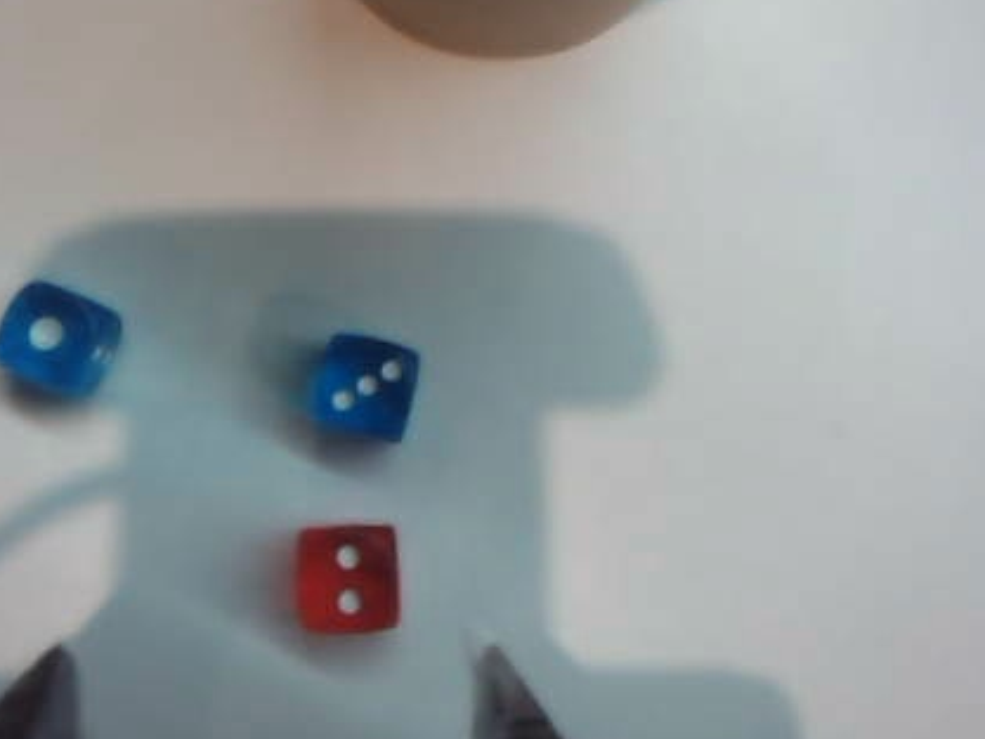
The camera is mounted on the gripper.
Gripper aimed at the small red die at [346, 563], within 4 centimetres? Yes
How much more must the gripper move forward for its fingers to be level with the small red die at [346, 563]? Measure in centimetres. 2.5 centimetres
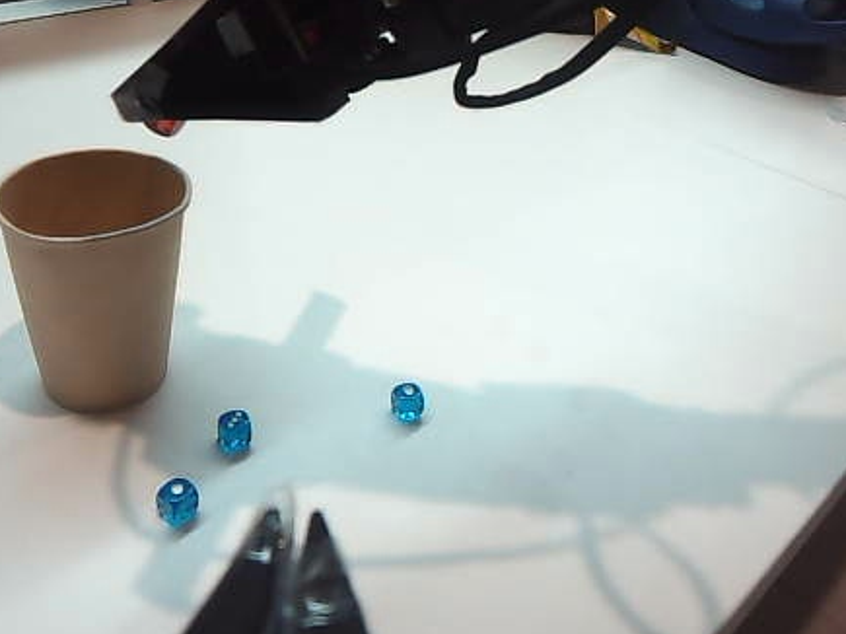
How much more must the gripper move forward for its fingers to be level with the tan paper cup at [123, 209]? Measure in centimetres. 27.3 centimetres
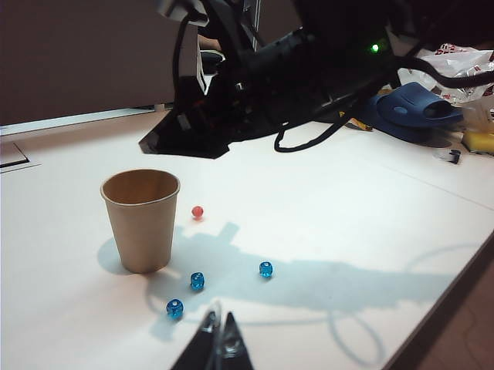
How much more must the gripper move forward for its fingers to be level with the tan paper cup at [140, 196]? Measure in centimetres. 27.0 centimetres
